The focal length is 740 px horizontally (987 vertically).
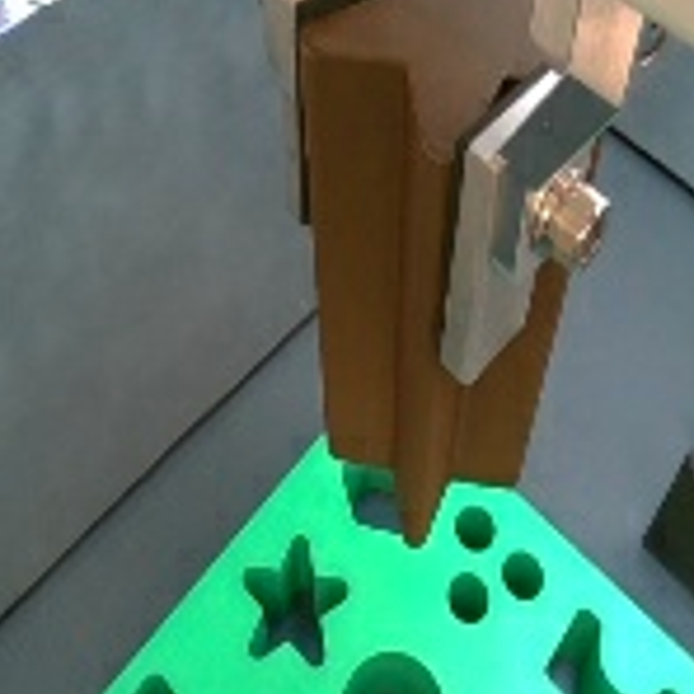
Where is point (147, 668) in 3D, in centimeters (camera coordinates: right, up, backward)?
(-9.9, -12.0, -35.9)

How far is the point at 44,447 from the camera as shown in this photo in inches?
16.90

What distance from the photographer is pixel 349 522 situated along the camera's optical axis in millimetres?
399

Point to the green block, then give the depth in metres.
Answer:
(189,691), 0.353 metres

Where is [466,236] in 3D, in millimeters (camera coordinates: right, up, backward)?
(19, 13, -119)

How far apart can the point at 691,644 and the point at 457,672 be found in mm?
157

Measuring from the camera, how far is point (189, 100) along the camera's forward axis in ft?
1.563

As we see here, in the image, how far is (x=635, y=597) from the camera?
0.430 metres

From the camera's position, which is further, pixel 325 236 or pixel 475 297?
pixel 325 236

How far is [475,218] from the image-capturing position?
4.53 inches

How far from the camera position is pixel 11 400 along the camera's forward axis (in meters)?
0.419

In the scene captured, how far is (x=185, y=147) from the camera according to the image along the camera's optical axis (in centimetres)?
47.6

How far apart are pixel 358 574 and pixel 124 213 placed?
22.0cm

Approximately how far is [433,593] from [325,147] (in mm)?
276

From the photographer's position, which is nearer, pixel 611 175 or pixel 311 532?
pixel 311 532

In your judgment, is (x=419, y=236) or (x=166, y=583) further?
(x=166, y=583)

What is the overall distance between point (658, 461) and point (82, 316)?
14.63 inches

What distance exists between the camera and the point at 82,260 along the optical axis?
441 mm
